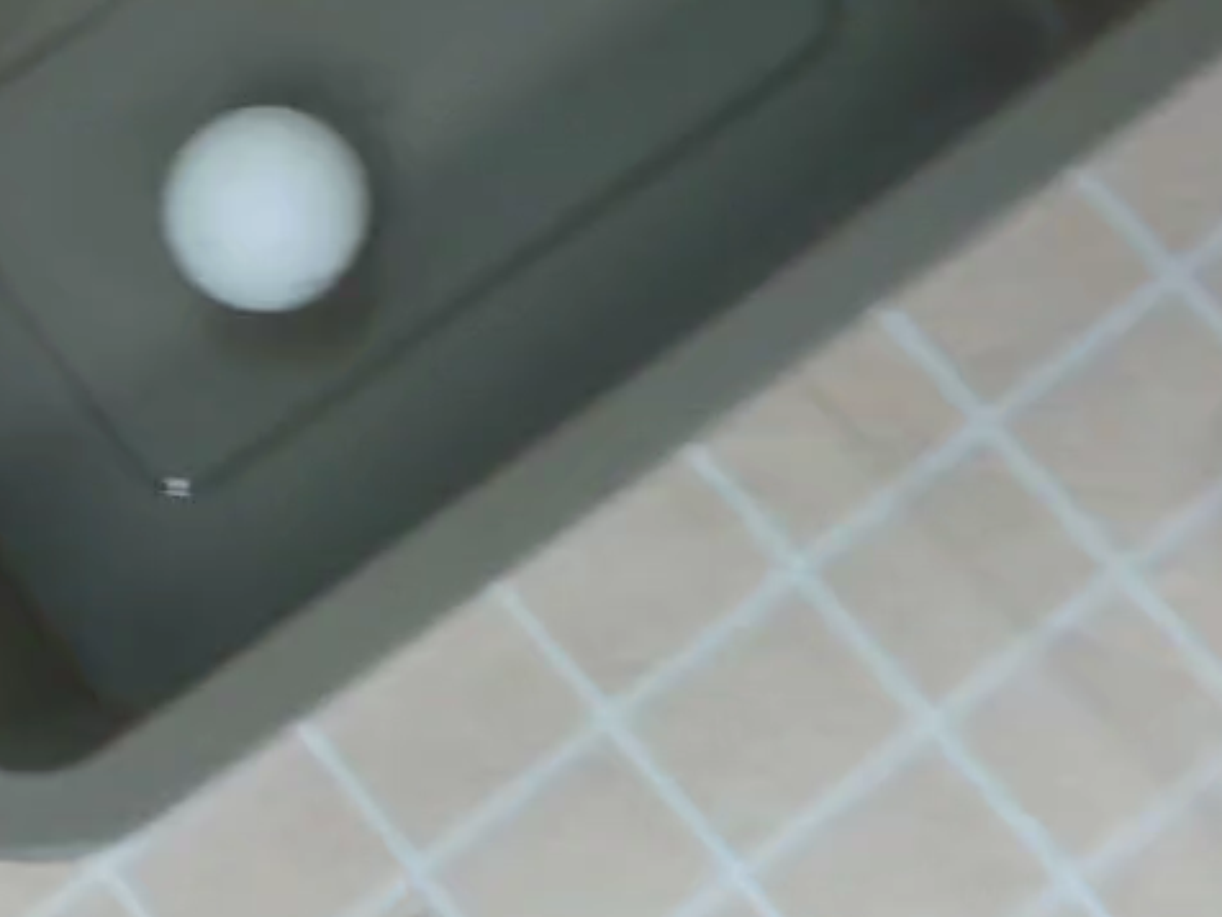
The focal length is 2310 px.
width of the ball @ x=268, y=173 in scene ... 4.0 cm
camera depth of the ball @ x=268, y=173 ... 44.4 cm
